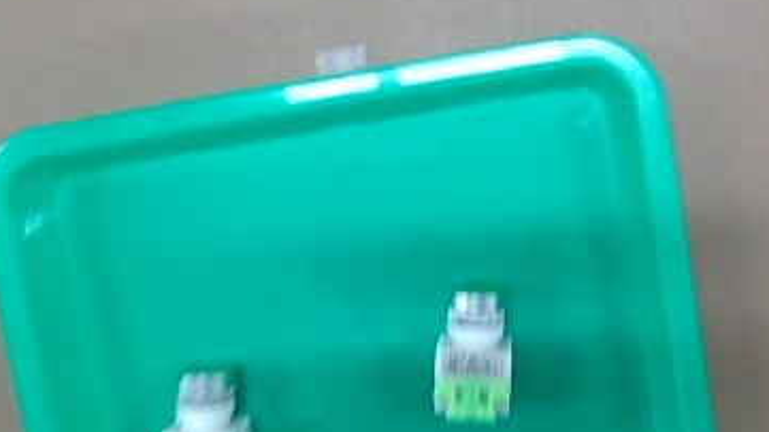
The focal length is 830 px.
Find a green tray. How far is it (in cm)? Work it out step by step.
Position in the image: (284, 235)
Endpoints: (19, 401), (692, 289)
Span in the image = sqrt((692 - 19)^2 + (401 - 289)^2) = 682 px
Physical span ≈ 33.1 cm
Depth = focal length * physical span / span in the image = 830 * 33.1 / 682 = 40.3 cm
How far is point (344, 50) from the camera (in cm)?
41.2
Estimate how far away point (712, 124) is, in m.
0.412
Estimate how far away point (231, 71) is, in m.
0.414
